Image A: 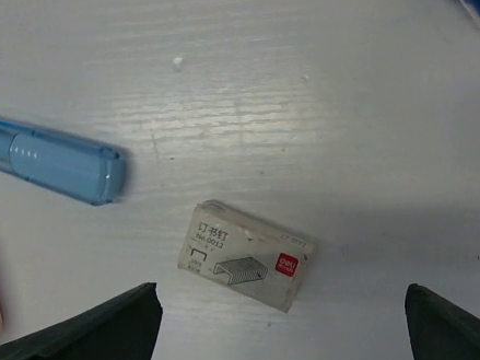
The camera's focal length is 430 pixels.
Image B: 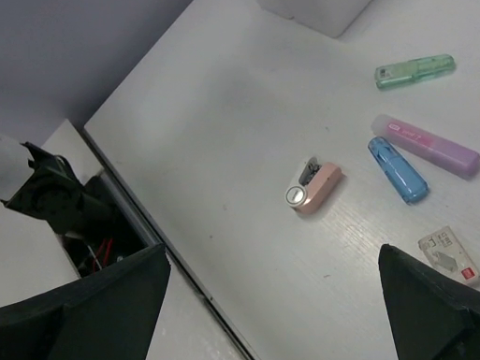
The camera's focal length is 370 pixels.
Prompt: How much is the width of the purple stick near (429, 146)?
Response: 26 millimeters

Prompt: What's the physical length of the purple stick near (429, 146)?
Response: I'd guess 121 millimeters.

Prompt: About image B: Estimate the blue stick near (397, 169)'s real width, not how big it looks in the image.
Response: That'd be about 25 millimeters.

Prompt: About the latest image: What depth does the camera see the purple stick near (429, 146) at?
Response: Maybe 364 millimeters.

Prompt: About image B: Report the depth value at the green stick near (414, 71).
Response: Roughly 409 millimeters from the viewpoint.

